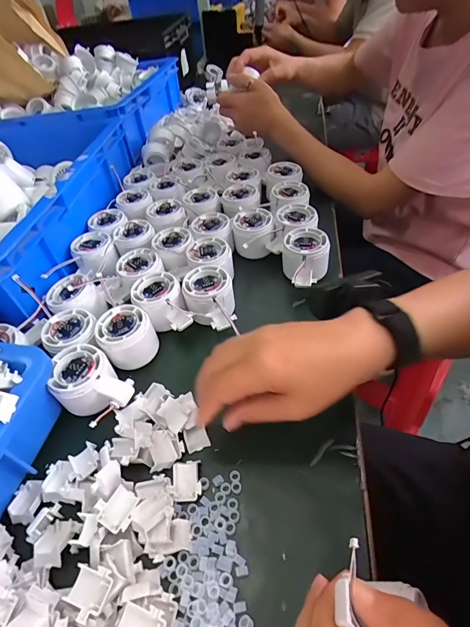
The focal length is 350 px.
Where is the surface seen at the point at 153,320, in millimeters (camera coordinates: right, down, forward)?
(-96, 9, 405)

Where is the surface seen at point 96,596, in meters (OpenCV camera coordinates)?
(-0.090, 0.185, 0.226)

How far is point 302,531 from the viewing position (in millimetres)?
271

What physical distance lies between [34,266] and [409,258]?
683 mm

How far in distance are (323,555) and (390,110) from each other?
0.727 metres

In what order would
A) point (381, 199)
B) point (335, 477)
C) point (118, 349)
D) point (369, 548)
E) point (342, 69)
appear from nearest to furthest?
point (369, 548)
point (335, 477)
point (118, 349)
point (381, 199)
point (342, 69)

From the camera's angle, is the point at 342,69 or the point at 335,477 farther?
the point at 342,69

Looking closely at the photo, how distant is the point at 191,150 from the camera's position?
28.06 inches

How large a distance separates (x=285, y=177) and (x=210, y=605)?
21.04 inches

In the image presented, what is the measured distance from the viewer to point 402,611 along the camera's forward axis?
0.174 m

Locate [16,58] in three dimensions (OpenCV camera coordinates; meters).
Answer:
(-0.448, -0.523, 0.710)

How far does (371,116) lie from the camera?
1.326 m

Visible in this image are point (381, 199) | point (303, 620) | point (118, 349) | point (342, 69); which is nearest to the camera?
point (303, 620)

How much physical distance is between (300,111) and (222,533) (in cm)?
111.5

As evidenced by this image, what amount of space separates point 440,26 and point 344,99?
2.778ft

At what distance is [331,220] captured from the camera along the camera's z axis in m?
0.551

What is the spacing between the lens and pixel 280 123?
58.1 cm

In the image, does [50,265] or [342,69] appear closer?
[50,265]

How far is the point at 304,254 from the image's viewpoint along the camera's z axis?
0.422 meters

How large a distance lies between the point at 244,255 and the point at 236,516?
0.335 m

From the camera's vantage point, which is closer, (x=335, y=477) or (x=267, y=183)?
(x=335, y=477)

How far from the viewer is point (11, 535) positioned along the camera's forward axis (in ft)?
0.941

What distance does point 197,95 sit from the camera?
3.169ft
